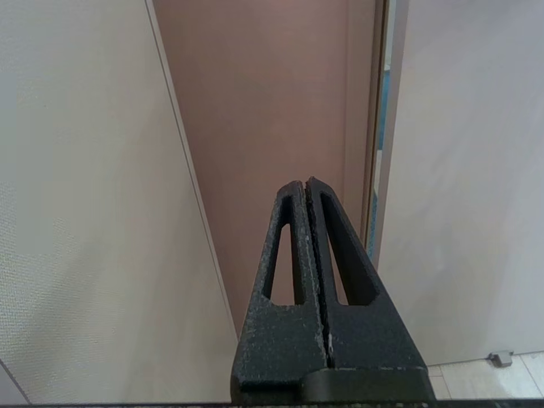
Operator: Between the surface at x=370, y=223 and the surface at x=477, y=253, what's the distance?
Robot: 0.202 m
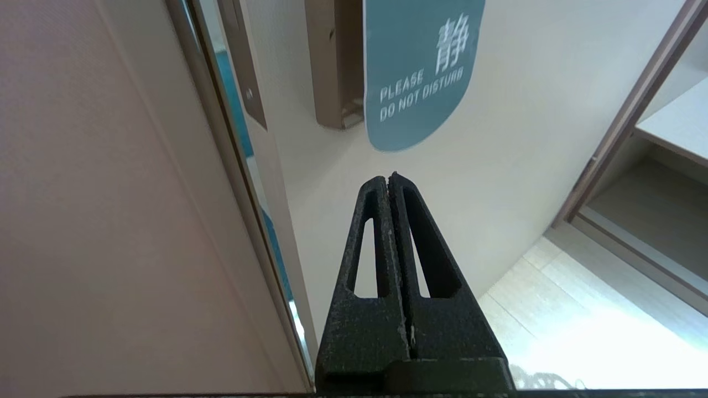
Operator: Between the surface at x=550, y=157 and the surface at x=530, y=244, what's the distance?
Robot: 0.461 m
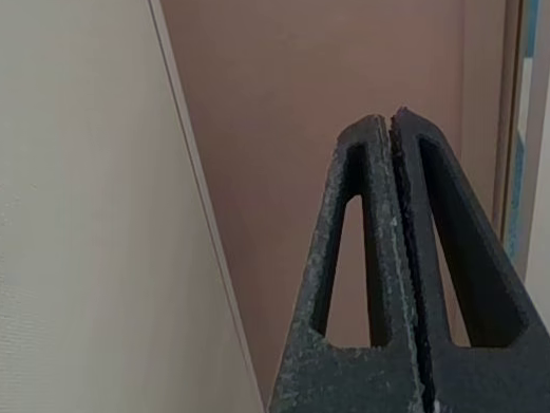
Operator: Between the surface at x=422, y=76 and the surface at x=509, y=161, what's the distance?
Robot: 0.117 m
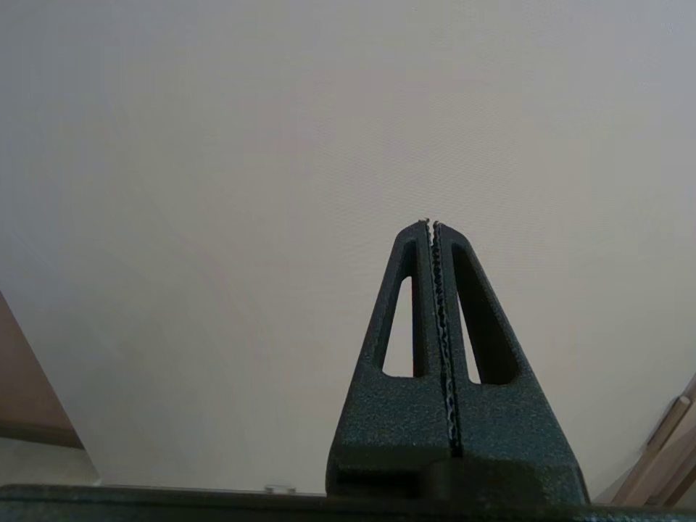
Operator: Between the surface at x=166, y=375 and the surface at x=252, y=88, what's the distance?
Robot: 0.445 m
